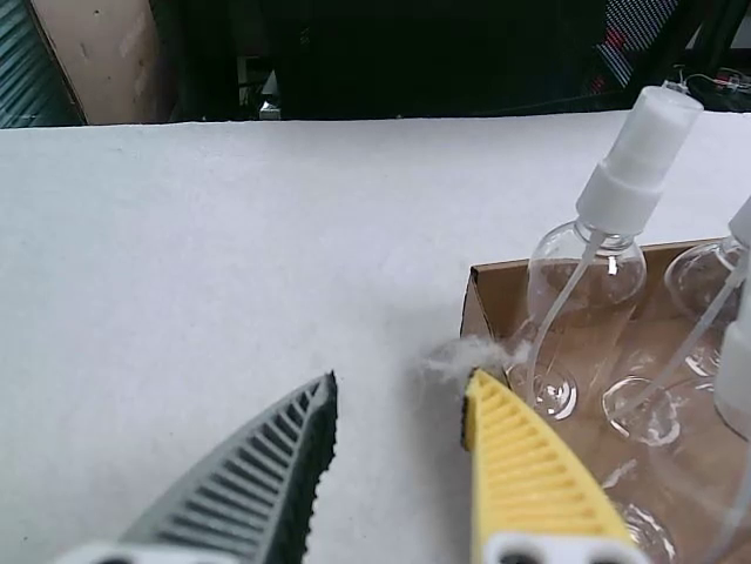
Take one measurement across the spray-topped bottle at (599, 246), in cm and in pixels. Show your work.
True span: about 3.4 cm
Endpoints: (560, 225), (645, 270)
Apparent span = sqrt((645 - 560)^2 + (270 - 225)^2) = 96 px
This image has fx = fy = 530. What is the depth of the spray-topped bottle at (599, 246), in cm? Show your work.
Distance from the camera = focal length * true span / apparent span = 530 * 3.4 / 96 = 18.8 cm
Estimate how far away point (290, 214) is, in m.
0.357
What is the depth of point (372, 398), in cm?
25.7
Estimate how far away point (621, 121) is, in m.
0.413
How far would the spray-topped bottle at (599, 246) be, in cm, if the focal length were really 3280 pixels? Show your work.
Distance from the camera = focal length * true span / apparent span = 3280 * 3.4 / 96 = 116.2 cm
